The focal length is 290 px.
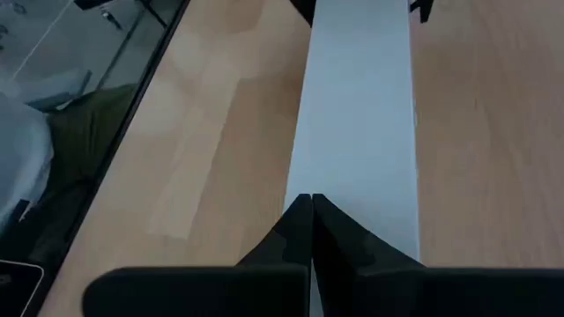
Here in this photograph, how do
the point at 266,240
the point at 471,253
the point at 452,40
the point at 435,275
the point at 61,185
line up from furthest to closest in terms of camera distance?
the point at 61,185
the point at 452,40
the point at 471,253
the point at 266,240
the point at 435,275

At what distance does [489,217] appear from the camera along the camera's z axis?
11.6 centimetres

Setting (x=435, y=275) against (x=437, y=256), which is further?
(x=437, y=256)

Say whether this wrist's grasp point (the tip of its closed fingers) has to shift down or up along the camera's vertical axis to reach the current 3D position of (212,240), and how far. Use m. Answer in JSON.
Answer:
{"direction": "down", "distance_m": 0.027}

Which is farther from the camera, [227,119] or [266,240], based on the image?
[227,119]

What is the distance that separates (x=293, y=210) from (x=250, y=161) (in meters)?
0.084

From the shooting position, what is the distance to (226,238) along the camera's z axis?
0.512ft

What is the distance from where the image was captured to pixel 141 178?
0.199 metres

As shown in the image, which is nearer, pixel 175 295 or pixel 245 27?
pixel 175 295

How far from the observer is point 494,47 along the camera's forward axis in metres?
0.144

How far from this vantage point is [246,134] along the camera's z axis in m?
0.181

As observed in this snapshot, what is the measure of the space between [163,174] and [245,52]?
106 millimetres

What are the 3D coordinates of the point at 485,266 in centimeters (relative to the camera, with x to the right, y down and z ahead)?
(8.0, 4.3, 11.2)

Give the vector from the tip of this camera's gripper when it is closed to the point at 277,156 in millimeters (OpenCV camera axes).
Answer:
(-14, -20, 56)

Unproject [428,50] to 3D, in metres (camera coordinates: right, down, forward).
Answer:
(0.081, -0.061, 0.159)

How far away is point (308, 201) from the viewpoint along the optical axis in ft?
0.324

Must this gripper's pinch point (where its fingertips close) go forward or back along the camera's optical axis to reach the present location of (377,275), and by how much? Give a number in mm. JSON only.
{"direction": "back", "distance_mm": 61}

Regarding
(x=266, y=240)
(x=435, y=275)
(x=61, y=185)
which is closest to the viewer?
(x=435, y=275)

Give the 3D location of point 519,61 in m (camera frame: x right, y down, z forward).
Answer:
(0.114, -0.047, 0.137)

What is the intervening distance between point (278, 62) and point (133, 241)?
150mm

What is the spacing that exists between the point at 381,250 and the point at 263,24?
0.653 feet

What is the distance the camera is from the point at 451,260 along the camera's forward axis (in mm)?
114

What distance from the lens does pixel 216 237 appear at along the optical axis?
15.9 centimetres

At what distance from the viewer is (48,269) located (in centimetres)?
19.8

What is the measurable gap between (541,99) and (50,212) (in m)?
0.323

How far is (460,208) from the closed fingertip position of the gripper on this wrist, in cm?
6.6

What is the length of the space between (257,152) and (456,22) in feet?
0.444
